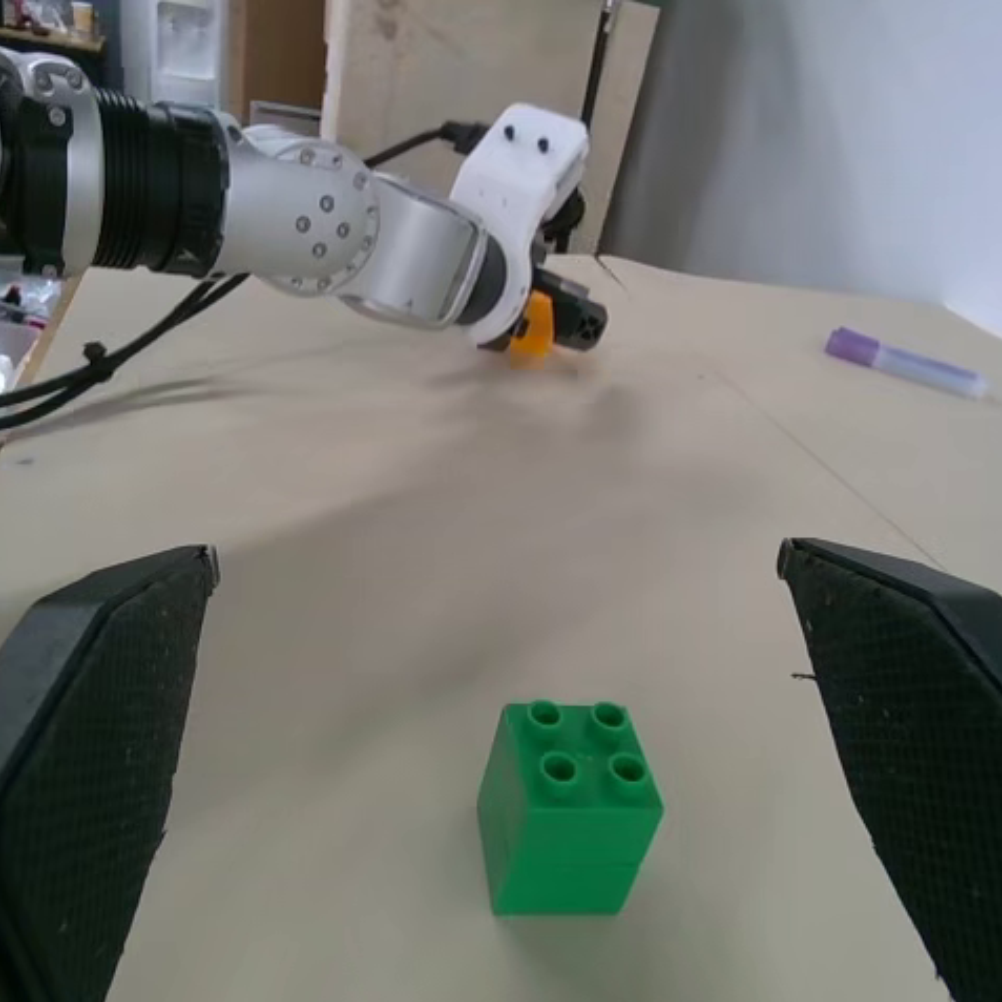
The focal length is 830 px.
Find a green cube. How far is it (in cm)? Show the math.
Position in the image: (572, 807)
Opposite edges: (570, 704), (570, 914)
Span in the image = 914 - 704 = 210 px
True span: about 4.8 cm
Distance = focal length * true span / span in the image = 830 * 4.8 / 210 = 19.0 cm
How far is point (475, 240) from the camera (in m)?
0.366
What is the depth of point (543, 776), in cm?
17.5
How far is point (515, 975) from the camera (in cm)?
17.9
